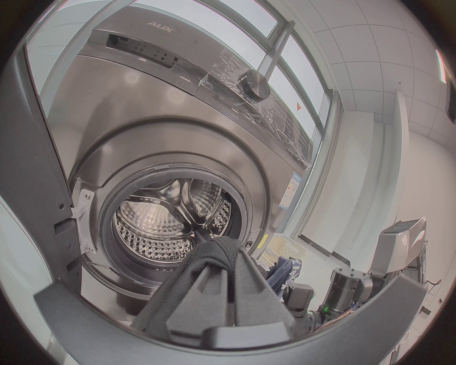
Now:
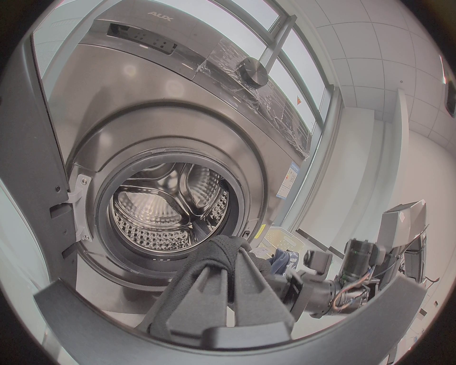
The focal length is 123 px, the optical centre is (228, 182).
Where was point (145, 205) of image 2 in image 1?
[147, 214]
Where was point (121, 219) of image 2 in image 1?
[123, 228]
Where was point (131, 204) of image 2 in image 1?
[133, 213]
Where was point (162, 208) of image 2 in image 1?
[164, 216]
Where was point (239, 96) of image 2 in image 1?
[242, 110]
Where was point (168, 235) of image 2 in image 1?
[170, 244]
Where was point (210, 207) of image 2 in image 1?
[212, 216]
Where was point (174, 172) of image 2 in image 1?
[177, 181]
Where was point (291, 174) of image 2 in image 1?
[293, 184]
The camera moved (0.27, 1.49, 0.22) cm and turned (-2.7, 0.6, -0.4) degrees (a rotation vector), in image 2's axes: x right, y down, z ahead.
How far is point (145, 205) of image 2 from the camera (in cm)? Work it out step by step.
In image 1: (147, 214)
Lens distortion: too large to triangulate
Depth by eye ≈ 44.9 cm
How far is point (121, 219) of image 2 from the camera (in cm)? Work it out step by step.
In image 1: (123, 228)
Lens distortion: too large to triangulate
Depth by eye ≈ 37.4 cm
